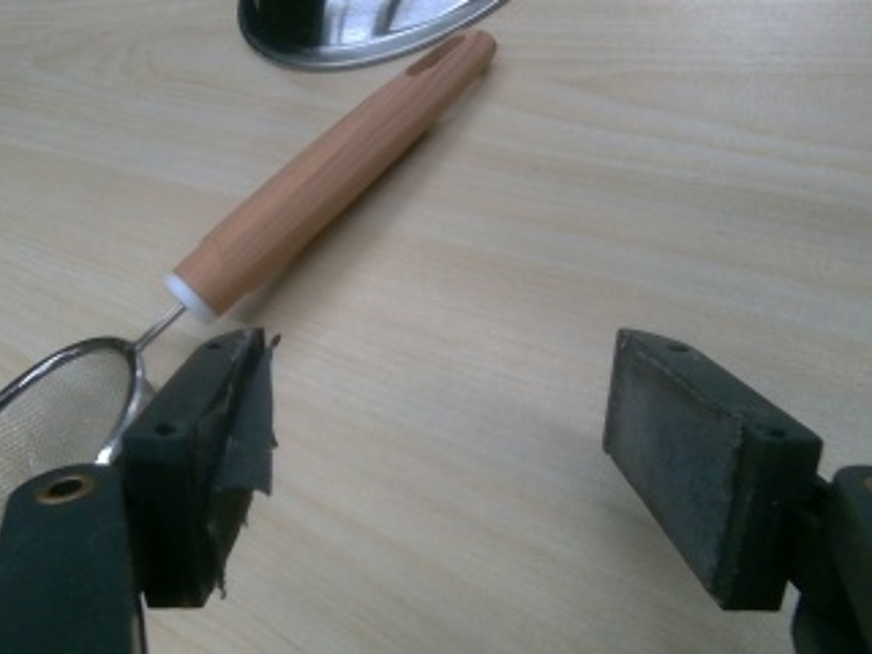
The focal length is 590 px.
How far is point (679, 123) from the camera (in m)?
0.153
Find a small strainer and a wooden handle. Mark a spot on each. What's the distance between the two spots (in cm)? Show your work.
Small strainer: pixel (50, 426), depth ≈ 17.8 cm
Wooden handle: pixel (282, 216), depth ≈ 15.8 cm
Gap in the image plane ≈ 9.4 cm
Depth gap = 17.8 − 15.8 = 2.0 cm
Distance = √(gap in the image plane² + depth gap²) = √(9.4² + 2.0²) = 9.6 cm
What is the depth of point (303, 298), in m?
0.171
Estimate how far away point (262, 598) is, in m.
0.137
